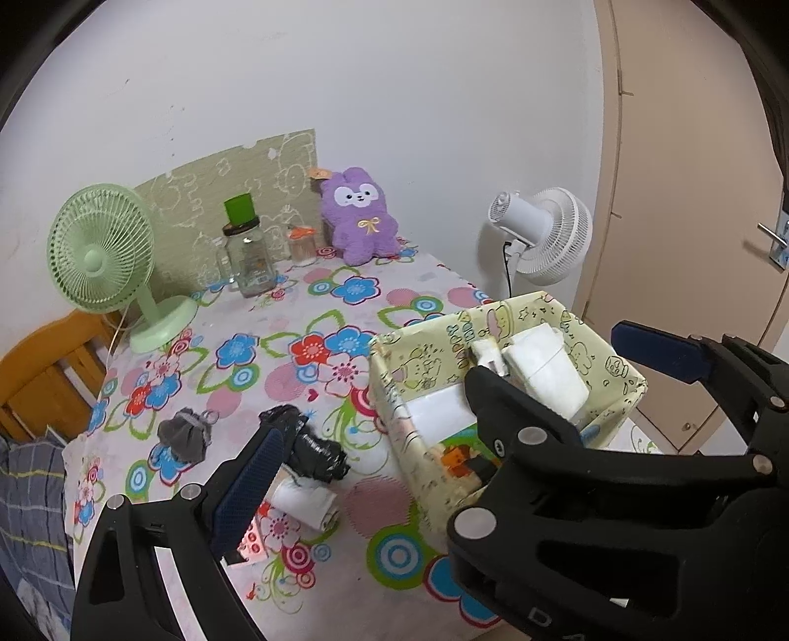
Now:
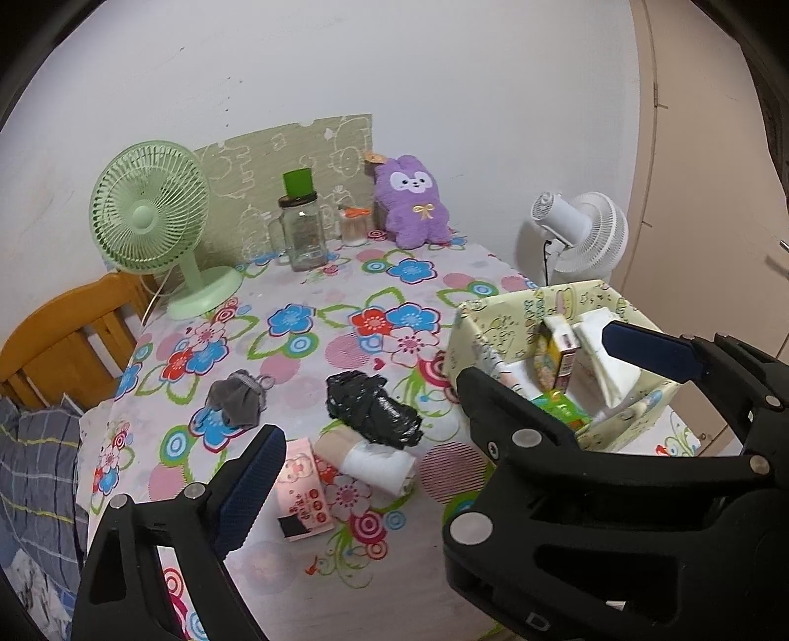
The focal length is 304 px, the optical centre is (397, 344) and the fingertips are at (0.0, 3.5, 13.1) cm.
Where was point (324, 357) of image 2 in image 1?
[263, 389]
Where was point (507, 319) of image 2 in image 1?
[429, 347]
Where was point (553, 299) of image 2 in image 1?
[483, 320]
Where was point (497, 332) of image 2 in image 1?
[420, 361]
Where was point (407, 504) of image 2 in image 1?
[333, 537]
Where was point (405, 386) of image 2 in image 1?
[336, 418]
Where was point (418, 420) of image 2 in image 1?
[341, 455]
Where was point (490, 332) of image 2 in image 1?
[411, 362]
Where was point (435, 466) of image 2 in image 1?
[360, 500]
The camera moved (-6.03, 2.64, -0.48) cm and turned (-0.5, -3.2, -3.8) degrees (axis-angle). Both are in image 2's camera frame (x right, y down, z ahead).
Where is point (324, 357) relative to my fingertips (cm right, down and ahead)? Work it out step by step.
In image 1: (263, 389)
Lens distortion: too large to triangulate
Depth ~ 36.0 cm
Right of the camera ~ -8.9 cm
Down from the camera ~ 1.5 cm
Offset = (right, down, depth) - fingertips = (-8.9, 1.5, 36.0) - (0.0, 3.5, 13.1) = (-8.9, -2.0, 22.9) cm
If I closed now, would that point be between the fingertips? no
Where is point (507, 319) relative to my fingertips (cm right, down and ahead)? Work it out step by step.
In image 1: (429, 347)
Lens distortion: too large to triangulate
Depth ~ 27.2 cm
Right of the camera ~ 10.3 cm
Down from the camera ~ -2.4 cm
Offset = (right, down, depth) - fingertips = (10.3, -2.4, 27.2) - (0.0, 3.5, 13.1) = (10.3, -5.9, 14.1) cm
If I closed now, would that point be between the fingertips? no
